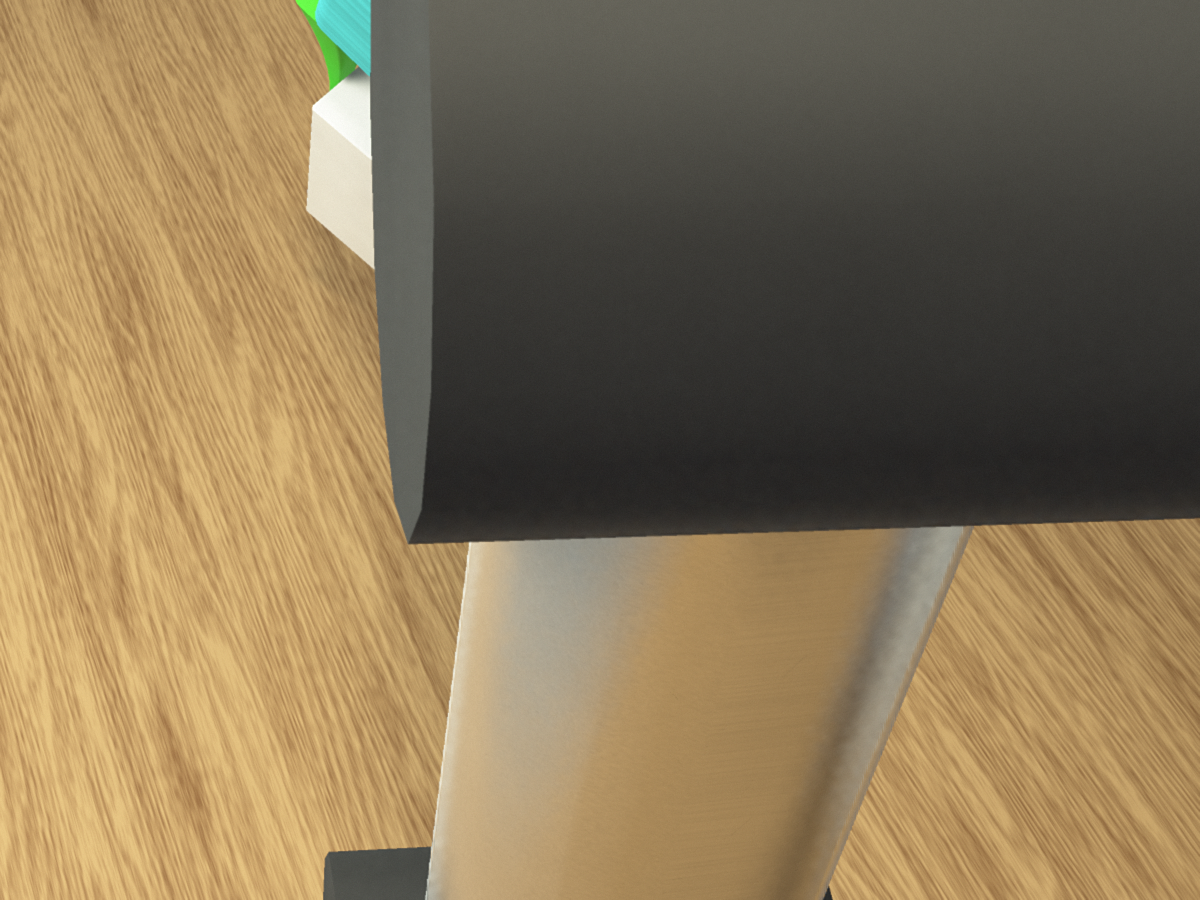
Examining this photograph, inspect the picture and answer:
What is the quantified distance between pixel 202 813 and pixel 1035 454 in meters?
0.60

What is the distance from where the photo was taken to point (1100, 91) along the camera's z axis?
31.1 centimetres

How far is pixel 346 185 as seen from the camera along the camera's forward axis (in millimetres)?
1037

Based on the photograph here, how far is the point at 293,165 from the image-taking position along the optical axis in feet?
4.01

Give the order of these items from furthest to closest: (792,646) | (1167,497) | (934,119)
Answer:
1. (792,646)
2. (1167,497)
3. (934,119)

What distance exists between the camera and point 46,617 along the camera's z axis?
0.96m

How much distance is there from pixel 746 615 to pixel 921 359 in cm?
7.5

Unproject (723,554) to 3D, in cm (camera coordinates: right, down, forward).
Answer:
(1.8, 1.5, 36.9)

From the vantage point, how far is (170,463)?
40.92 inches

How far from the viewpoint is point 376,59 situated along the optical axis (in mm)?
383

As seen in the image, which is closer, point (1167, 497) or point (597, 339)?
point (597, 339)

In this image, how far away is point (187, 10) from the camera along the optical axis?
133.2 centimetres

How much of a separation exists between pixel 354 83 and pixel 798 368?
72.4 cm

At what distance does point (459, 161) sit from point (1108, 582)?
2.497ft

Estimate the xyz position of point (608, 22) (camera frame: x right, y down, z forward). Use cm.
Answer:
(0.1, -5.0, 30.1)

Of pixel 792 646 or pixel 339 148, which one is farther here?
pixel 339 148

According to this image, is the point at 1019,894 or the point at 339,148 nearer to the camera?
the point at 1019,894

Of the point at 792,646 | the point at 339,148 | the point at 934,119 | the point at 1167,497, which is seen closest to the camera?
the point at 934,119

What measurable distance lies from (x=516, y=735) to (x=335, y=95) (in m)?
0.61

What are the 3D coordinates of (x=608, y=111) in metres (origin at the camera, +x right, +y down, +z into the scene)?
(0.001, -0.039, 0.301)

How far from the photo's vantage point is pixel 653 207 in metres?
0.30

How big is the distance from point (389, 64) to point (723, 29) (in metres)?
0.07

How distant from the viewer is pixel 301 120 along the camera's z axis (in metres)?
1.25
